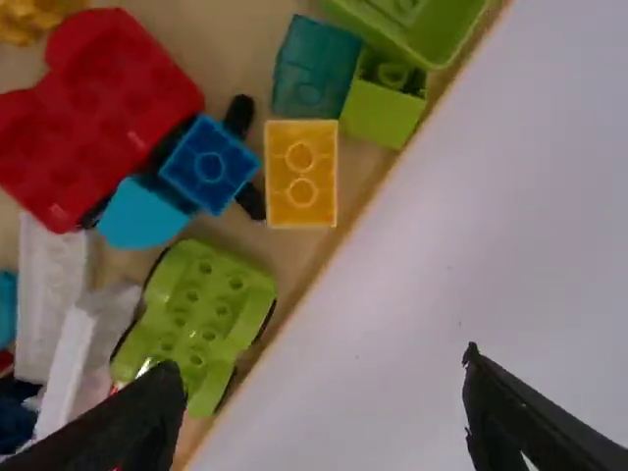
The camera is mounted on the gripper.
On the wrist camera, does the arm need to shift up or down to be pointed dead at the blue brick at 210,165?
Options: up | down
up
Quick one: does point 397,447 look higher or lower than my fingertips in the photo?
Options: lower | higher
lower
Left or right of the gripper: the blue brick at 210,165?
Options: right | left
left
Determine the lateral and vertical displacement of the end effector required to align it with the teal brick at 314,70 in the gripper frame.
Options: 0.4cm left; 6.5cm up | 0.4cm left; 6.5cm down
0.4cm left; 6.5cm up
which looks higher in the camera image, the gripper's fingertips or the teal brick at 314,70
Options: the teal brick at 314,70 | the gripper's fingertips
the teal brick at 314,70
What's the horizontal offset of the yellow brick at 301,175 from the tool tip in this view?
1.0cm left
